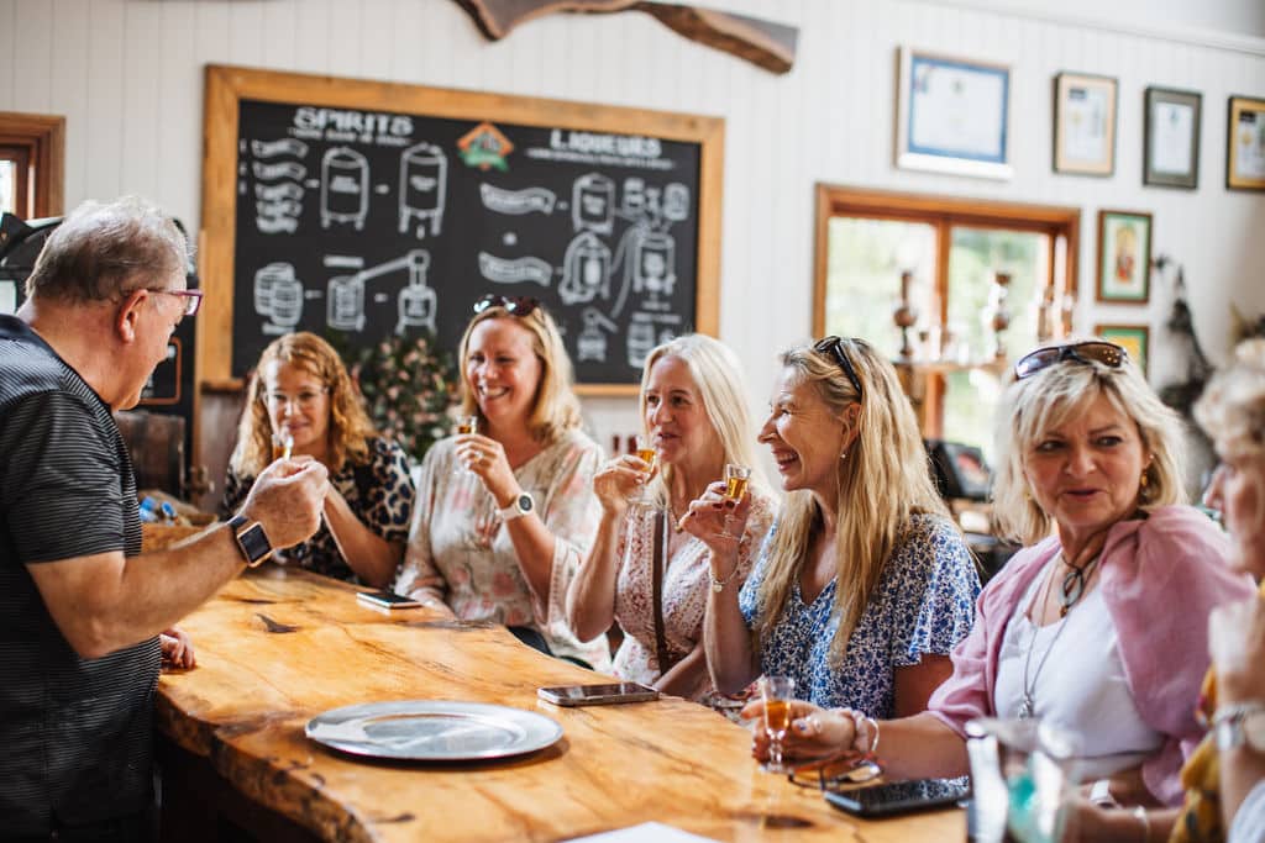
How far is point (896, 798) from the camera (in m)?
1.61
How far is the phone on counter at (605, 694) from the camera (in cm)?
212.3
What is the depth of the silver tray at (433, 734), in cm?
186.6
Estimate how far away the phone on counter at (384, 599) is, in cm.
301.4
